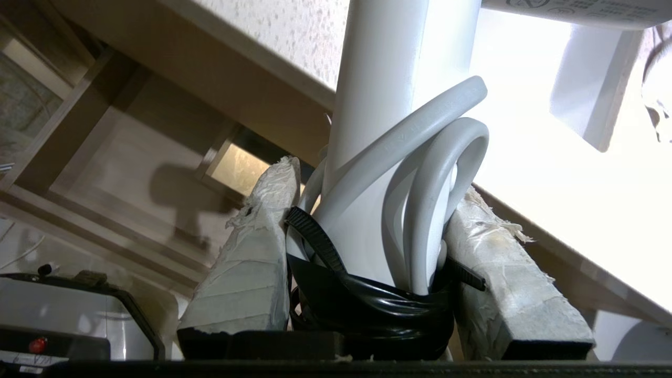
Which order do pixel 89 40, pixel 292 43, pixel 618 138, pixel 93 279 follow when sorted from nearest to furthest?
1. pixel 292 43
2. pixel 618 138
3. pixel 89 40
4. pixel 93 279

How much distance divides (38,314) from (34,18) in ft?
1.772

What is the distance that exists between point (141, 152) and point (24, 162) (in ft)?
0.634

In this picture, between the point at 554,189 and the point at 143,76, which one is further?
the point at 143,76

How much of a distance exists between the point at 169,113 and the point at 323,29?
0.566 metres

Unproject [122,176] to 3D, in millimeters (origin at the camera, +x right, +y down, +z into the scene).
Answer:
(-455, -30, 717)

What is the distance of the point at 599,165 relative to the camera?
1.408 ft

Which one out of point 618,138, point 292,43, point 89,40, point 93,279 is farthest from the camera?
point 93,279

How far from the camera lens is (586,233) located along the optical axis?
40.6 centimetres

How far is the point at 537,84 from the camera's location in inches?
16.40

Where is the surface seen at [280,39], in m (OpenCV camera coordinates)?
(-0.051, -0.137, 0.307)

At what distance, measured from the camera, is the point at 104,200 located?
2.314 ft

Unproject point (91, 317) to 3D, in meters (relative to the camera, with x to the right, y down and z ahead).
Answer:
(-0.495, 0.258, 0.679)

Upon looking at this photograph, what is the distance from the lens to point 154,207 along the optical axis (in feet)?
2.403

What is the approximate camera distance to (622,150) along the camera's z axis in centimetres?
44.7

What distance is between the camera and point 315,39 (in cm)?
31.9

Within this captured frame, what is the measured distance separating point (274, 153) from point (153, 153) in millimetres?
275

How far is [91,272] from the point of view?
877mm

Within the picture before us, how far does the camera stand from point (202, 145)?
0.775m

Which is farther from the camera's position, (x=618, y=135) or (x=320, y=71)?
(x=618, y=135)

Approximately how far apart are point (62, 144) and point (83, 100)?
0.094 meters

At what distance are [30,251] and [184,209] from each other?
0.450 meters

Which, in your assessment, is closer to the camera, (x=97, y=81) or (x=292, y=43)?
(x=292, y=43)
